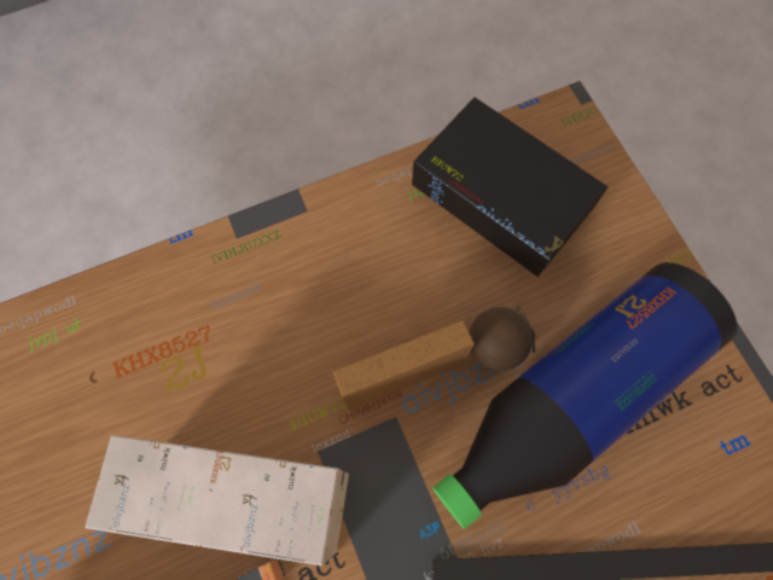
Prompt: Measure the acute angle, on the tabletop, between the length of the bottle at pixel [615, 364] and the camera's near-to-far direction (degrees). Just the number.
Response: 54

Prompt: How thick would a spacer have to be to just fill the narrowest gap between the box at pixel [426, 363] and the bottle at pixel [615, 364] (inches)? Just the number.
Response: 1.2

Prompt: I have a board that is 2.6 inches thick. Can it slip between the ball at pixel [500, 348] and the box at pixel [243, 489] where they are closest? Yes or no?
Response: yes

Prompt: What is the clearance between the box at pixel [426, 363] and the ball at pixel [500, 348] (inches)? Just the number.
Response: 0.2

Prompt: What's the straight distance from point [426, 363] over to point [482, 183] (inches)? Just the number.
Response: 5.7

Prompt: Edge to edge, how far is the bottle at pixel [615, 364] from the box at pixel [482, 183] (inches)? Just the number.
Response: 1.8

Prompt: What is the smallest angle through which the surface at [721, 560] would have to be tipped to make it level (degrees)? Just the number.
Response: 0

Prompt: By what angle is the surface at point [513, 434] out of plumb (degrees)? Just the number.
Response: 58

